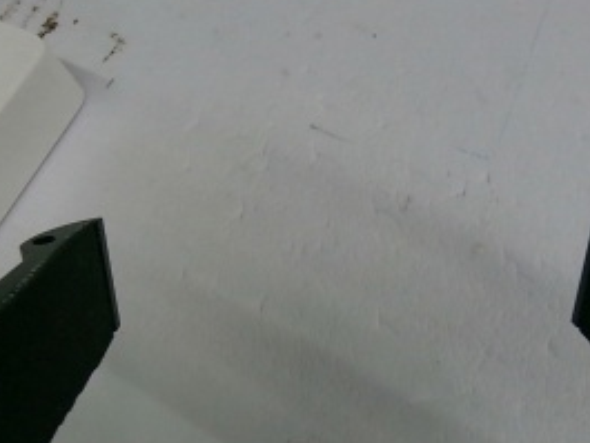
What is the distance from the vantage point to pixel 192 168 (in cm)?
17.9

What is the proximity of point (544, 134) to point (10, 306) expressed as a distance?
17.7 cm

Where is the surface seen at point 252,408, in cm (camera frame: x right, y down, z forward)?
(-1.3, 5.7, 14.6)

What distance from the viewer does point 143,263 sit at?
0.17 metres

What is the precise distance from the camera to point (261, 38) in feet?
0.66

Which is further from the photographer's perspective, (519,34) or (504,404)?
(519,34)

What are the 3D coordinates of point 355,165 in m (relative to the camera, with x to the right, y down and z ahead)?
(0.022, -0.020, 0.176)

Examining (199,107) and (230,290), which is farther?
(199,107)

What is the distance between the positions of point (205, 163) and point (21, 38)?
75 millimetres

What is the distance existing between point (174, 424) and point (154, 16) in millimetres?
164

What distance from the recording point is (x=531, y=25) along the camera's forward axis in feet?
0.64

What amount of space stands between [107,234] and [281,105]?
0.08 meters

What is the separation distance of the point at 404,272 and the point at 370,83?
0.252 feet

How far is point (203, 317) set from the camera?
158 mm

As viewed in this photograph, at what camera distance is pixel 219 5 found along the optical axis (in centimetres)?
20.8

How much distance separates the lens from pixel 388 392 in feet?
0.48

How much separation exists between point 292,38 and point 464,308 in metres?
0.12

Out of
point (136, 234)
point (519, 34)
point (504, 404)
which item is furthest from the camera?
point (519, 34)

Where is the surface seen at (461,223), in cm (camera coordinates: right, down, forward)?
(5.7, 0.1, 16.6)

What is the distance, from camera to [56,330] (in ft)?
0.25

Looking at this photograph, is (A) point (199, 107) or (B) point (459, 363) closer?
(B) point (459, 363)

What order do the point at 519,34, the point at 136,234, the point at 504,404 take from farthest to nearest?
the point at 519,34
the point at 136,234
the point at 504,404

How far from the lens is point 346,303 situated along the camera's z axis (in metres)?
0.16
